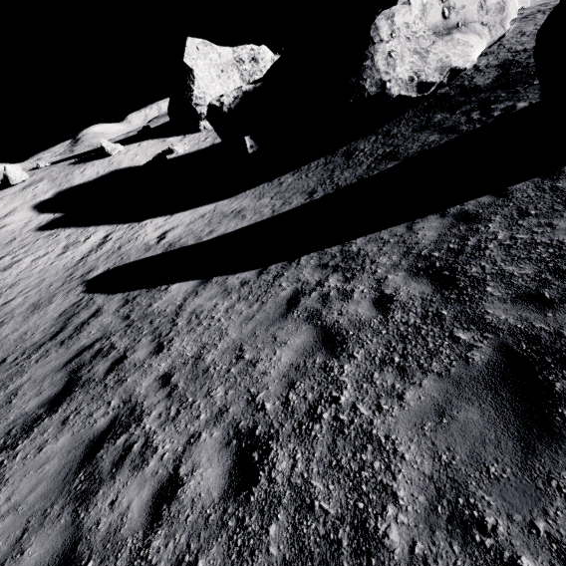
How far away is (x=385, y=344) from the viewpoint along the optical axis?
14.8ft

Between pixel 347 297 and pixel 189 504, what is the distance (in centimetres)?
395

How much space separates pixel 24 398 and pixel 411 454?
323 inches

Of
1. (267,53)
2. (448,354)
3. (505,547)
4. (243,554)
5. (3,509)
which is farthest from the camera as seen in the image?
(267,53)

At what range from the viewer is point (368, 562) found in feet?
8.02

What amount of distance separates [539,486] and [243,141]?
1814 cm

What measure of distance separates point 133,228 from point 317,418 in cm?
1838

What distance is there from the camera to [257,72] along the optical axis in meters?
32.7

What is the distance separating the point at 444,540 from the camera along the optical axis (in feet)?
7.78

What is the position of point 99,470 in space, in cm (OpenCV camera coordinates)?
(-256, 262, 447)

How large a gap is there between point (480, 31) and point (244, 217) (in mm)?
15923

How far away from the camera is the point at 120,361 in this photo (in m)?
7.13

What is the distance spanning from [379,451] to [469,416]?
96 cm

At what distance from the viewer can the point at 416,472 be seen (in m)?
2.87

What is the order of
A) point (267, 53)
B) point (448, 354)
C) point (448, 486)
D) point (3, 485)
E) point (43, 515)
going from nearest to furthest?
point (448, 486) < point (448, 354) < point (43, 515) < point (3, 485) < point (267, 53)

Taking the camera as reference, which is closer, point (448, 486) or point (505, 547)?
point (505, 547)

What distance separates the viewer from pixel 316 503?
9.79ft

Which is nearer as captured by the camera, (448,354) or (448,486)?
(448,486)

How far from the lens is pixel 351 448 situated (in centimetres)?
332

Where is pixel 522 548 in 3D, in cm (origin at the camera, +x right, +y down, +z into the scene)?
(165, 183, 216)

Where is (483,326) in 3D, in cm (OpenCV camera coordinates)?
(257, 55, 403)

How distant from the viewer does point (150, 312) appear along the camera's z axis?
8966 mm

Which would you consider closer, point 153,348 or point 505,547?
point 505,547
